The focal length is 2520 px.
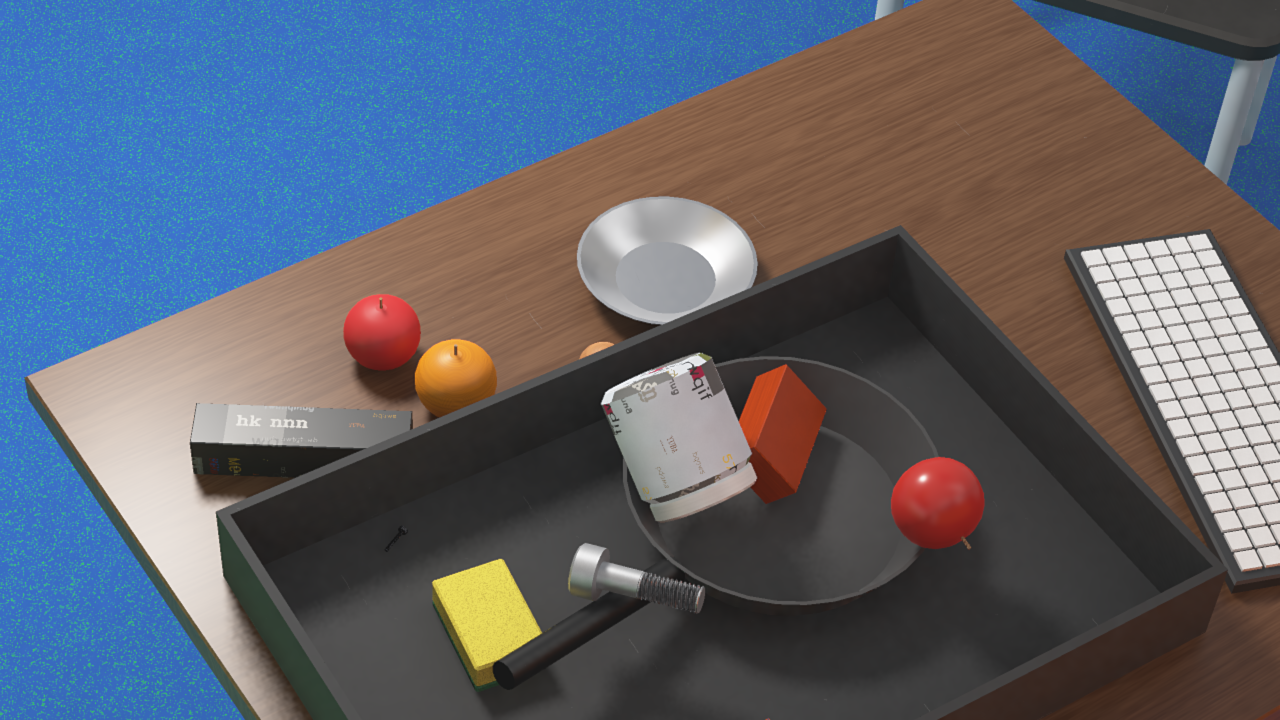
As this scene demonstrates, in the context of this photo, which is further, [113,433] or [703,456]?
[113,433]

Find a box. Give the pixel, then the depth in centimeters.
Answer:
(284, 437), 188.4 centimeters

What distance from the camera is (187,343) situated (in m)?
1.994

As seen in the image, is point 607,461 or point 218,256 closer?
point 607,461

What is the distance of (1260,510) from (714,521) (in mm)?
416

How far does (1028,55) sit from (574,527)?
694mm

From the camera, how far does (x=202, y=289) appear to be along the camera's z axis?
286.7 cm

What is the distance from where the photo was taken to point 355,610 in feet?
5.976

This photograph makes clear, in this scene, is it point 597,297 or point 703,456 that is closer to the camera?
point 703,456

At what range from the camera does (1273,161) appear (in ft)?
10.184

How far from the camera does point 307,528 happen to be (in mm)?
1844

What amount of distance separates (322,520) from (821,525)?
37.2 cm

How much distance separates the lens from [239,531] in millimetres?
1774

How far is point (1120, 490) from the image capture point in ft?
6.118

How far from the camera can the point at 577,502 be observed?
190.0cm

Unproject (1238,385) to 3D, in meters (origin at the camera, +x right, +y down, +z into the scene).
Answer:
(0.474, 0.020, 1.996)

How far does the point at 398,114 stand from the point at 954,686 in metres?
1.482

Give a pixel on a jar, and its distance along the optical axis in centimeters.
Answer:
(680,437), 179.6 centimeters

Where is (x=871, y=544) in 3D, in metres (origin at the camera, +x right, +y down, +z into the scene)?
(0.173, 0.138, 1.881)
